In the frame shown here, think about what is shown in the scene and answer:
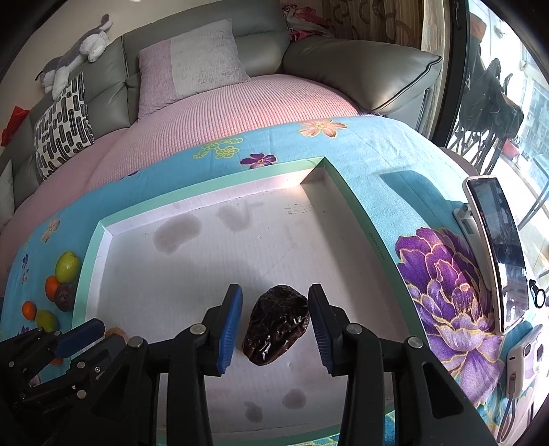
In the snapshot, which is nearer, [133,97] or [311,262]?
[311,262]

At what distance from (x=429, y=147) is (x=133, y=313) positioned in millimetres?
470

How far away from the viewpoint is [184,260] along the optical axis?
18.9 cm

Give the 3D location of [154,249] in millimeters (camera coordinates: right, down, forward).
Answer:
(-129, 14, 202)

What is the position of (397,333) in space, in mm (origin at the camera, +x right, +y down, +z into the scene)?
(94, 75, 128)

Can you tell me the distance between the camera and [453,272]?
141 millimetres

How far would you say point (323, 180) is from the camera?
22.9 centimetres

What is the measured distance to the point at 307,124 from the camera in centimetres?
32.5

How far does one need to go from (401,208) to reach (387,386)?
17.1 cm

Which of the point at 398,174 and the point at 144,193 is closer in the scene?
the point at 398,174

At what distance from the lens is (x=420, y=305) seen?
0.135 metres

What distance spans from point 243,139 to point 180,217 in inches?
6.67

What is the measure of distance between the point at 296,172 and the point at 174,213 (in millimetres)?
148

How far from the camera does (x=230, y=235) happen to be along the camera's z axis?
20.0 centimetres

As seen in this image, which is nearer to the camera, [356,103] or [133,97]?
[356,103]

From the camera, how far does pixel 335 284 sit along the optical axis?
15.9 centimetres

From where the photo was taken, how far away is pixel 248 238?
0.195 meters
